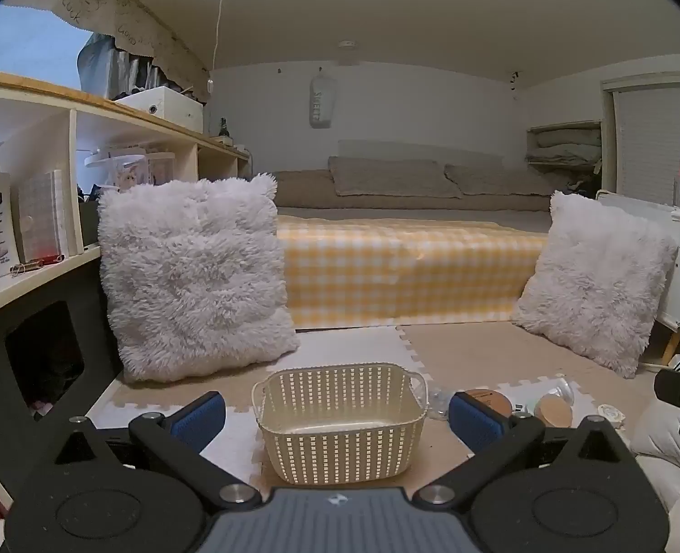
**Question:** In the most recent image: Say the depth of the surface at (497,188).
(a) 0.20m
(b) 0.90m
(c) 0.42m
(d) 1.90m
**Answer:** d

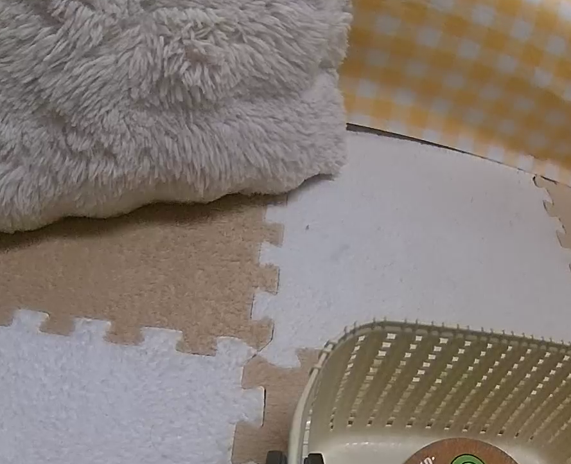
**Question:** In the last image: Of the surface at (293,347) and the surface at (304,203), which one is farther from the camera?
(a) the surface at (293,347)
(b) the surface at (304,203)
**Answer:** b

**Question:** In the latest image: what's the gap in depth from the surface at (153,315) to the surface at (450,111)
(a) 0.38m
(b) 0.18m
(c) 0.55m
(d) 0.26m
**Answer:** b

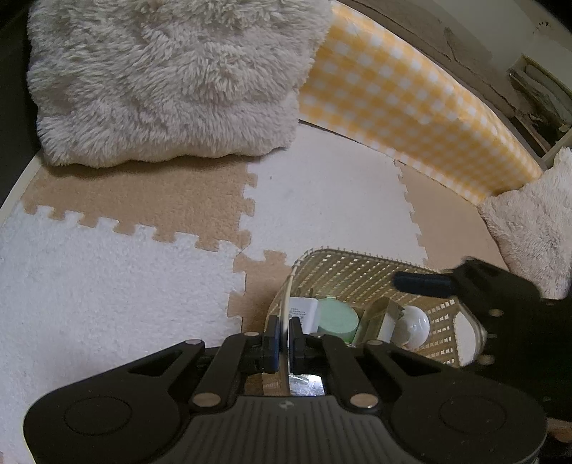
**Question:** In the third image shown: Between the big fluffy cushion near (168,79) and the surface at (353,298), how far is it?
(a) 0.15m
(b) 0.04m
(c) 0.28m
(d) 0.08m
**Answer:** c

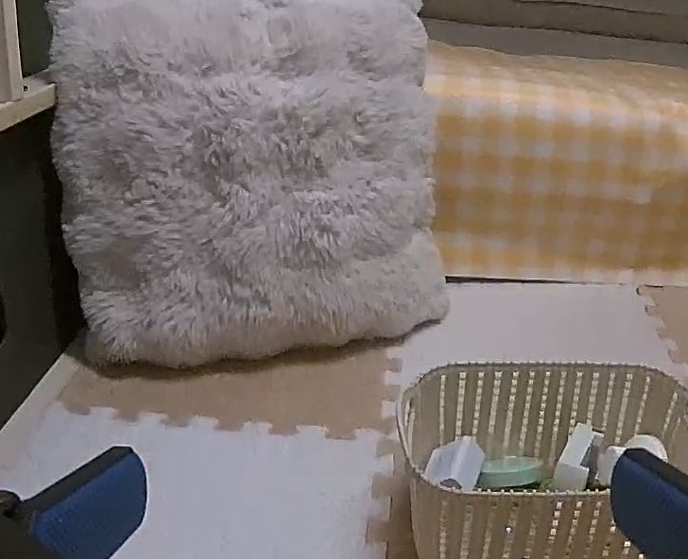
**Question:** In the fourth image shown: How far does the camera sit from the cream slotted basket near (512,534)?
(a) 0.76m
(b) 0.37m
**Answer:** b

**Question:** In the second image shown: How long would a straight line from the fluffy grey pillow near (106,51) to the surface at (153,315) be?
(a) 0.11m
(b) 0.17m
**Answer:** b

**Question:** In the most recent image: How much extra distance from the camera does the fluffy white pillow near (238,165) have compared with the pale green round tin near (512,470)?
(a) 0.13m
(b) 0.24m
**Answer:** a

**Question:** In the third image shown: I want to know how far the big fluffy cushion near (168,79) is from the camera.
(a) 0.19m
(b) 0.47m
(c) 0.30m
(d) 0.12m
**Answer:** a

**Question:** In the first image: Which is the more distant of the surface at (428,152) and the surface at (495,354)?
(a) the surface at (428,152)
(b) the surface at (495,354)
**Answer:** a

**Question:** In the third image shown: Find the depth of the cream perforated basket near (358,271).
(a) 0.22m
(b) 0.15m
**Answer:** a

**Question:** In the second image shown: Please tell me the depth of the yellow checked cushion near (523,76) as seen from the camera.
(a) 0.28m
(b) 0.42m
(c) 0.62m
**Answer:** b

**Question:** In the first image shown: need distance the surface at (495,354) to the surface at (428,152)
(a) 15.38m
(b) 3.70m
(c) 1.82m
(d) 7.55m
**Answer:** c

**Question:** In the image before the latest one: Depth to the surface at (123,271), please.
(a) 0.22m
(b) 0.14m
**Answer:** a

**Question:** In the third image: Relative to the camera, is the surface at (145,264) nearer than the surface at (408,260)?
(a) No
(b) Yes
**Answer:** b

